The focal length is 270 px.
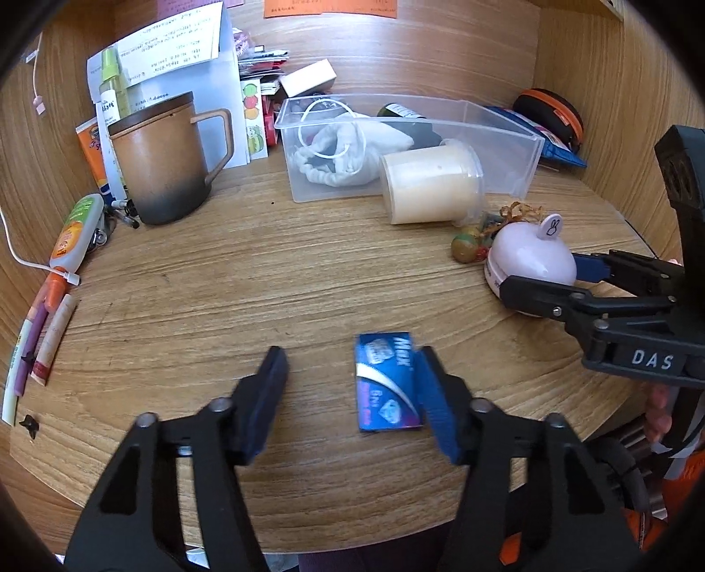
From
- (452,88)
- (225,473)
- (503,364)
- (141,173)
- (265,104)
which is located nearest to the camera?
(225,473)

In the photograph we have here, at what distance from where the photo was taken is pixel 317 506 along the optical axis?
0.269 ft

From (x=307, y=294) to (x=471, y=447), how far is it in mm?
121

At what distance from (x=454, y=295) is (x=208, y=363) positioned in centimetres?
14.7

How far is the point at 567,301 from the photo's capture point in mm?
99

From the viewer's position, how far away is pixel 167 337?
5.26 inches

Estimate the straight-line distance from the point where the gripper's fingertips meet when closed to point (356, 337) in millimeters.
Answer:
12

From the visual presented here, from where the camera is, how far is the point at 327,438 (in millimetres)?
103

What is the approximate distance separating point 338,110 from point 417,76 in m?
0.197

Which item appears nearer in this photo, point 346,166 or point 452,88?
point 346,166

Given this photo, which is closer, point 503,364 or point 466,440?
point 466,440

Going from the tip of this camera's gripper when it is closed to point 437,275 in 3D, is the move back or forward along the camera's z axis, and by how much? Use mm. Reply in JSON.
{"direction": "forward", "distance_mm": 38}

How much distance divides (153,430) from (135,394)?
0.266ft

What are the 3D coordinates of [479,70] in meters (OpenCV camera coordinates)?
(0.238, -0.403, 0.341)

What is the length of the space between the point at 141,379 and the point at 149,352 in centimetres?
1.9

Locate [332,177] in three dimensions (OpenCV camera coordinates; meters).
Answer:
(-0.016, -0.090, 0.212)

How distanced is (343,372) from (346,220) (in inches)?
4.91

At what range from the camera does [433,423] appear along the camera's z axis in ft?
0.282

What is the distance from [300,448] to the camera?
3.92 inches

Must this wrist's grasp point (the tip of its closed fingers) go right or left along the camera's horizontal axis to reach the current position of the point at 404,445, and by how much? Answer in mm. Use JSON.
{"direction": "right", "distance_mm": 23}

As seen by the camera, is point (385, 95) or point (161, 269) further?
point (385, 95)

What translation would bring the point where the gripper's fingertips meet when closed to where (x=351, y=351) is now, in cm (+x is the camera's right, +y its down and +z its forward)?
(0.0, -0.2, 0.2)

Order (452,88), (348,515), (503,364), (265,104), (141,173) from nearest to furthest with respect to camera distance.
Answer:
(348,515) → (503,364) → (141,173) → (265,104) → (452,88)

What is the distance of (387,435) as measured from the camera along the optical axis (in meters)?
0.104

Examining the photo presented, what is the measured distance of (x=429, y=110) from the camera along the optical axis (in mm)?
303

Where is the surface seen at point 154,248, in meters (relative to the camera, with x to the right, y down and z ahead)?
(-0.173, -0.032, 0.190)

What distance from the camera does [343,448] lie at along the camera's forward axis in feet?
0.328
